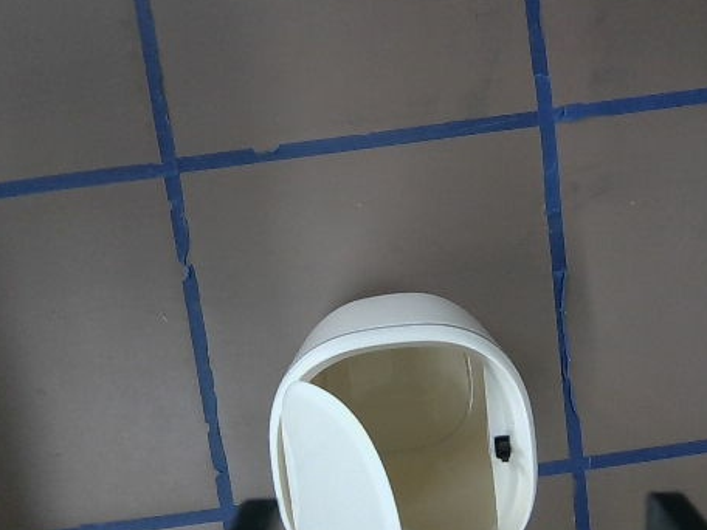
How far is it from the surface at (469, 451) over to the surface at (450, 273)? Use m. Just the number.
0.117

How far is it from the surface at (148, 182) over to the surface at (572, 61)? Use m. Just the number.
0.281

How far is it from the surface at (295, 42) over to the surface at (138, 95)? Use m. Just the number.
0.103

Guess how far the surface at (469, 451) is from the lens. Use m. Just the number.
0.464

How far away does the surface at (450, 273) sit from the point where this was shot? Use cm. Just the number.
47.1

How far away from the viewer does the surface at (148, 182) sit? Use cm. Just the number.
46.8

